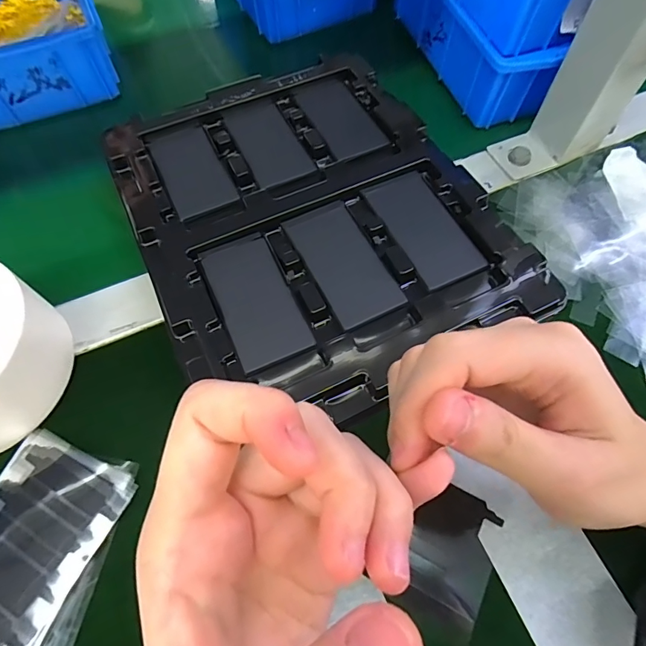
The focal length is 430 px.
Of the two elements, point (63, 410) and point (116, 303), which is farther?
point (116, 303)

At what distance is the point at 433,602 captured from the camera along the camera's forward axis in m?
0.213

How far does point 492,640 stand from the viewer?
0.207 metres

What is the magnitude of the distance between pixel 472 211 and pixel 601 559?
0.209 m

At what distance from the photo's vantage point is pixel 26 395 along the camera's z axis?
249 millimetres

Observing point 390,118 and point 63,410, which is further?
point 390,118

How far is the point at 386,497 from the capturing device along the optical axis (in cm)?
11.4

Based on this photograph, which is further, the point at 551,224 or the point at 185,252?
the point at 551,224

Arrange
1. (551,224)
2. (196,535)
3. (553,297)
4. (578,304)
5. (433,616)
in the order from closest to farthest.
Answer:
(196,535) < (433,616) < (553,297) < (578,304) < (551,224)

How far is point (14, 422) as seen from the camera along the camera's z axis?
24.5 centimetres

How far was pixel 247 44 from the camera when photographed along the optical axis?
19.15 inches

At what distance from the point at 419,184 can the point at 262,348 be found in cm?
15.9

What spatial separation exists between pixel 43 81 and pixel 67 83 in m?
0.018

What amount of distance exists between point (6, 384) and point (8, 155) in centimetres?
28.2

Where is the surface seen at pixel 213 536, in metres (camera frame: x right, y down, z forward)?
(-0.028, 0.054, 0.109)

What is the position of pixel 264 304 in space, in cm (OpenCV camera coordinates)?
(-3.5, -1.1, 26.0)

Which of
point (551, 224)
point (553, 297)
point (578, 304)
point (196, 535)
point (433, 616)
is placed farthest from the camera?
point (551, 224)

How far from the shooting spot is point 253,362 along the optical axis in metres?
0.242

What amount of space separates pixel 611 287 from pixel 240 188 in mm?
265

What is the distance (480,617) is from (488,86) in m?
0.355

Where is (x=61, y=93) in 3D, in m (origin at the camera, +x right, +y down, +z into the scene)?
(-0.231, -0.202, 0.376)

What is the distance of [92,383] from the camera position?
28.2 cm

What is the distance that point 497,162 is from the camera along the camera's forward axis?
34.4 cm
